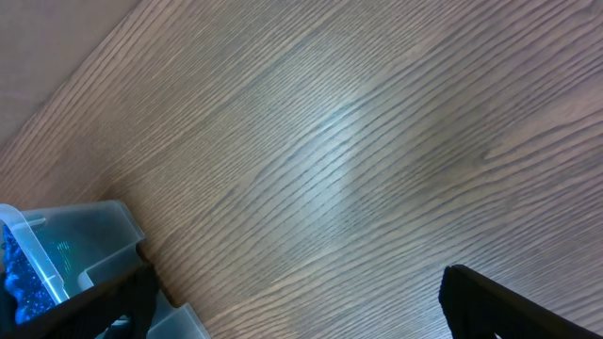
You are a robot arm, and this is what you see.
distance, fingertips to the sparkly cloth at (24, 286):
36cm
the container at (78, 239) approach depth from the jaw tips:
20cm
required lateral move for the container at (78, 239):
Left
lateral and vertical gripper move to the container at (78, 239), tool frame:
24cm to the left, 14cm down
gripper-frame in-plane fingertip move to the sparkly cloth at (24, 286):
28cm to the left, 16cm down
